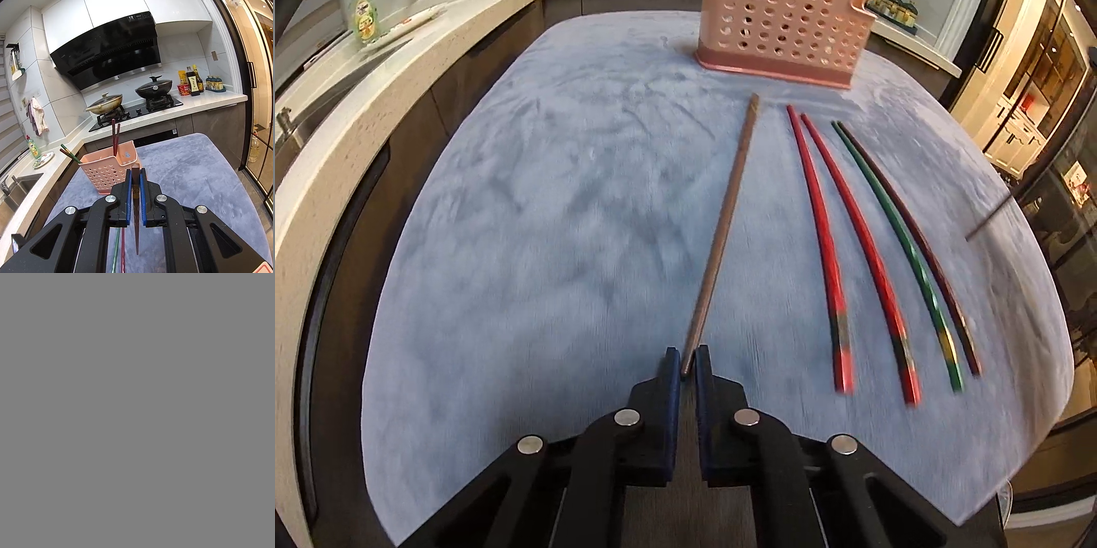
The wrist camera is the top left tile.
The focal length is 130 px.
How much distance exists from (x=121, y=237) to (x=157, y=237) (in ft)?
0.305

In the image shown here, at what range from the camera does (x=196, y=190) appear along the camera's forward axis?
31.2 cm

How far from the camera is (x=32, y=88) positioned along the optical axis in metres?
0.745

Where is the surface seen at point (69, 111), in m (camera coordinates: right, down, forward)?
(-0.595, -0.229, 1.043)

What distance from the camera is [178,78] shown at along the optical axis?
4.026 ft

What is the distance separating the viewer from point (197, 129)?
84.7 cm

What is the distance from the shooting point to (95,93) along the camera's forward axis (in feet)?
4.376

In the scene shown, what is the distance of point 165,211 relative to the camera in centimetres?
6.3

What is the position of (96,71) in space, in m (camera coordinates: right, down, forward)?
(-0.382, -0.631, 1.112)

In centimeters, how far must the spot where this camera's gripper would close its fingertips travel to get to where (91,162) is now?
27.1

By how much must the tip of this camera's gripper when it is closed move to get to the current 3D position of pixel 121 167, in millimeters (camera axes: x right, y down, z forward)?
(-42, 49, 239)

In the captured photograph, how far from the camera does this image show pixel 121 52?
979 mm

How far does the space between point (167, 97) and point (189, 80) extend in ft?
0.843

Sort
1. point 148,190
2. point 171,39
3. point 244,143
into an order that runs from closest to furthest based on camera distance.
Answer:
point 148,190 < point 244,143 < point 171,39

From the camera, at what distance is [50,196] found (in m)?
0.480

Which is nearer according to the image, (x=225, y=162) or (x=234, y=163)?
(x=225, y=162)

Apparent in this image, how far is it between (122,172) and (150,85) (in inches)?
29.89

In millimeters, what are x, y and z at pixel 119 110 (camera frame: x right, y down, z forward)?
(-154, -244, 1171)

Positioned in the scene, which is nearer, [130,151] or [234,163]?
[130,151]

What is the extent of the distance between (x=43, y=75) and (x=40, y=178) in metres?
0.759

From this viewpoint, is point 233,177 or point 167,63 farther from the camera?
point 167,63

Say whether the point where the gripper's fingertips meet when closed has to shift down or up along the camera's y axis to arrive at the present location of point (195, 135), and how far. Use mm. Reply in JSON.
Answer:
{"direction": "up", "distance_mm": 46}

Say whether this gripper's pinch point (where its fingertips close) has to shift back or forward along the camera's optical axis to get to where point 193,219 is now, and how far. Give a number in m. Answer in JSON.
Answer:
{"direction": "back", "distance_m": 0.070}

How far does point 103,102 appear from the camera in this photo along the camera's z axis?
0.967m

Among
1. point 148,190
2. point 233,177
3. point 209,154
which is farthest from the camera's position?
point 209,154

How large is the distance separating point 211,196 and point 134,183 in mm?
283

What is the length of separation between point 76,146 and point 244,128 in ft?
4.316
